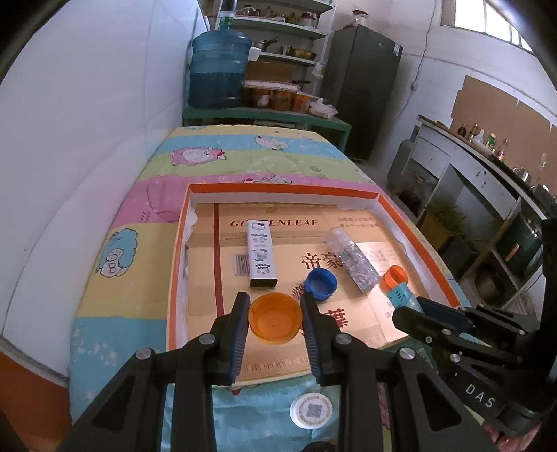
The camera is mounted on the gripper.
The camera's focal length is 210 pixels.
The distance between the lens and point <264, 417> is 11 cm.
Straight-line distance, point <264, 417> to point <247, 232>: 17 cm.
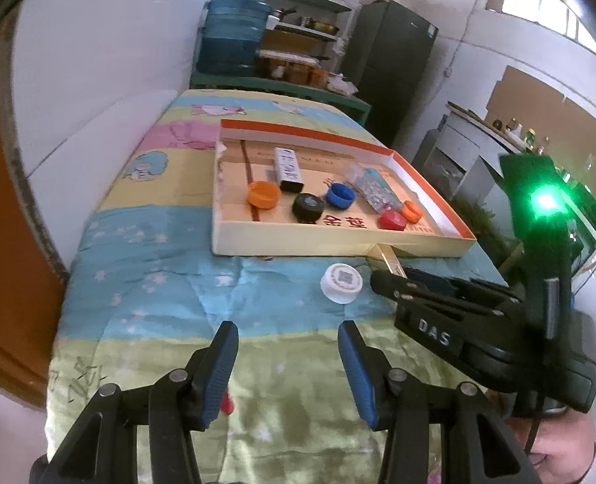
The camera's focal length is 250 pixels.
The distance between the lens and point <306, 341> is 15 cm.
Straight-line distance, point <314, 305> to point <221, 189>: 14 cm.
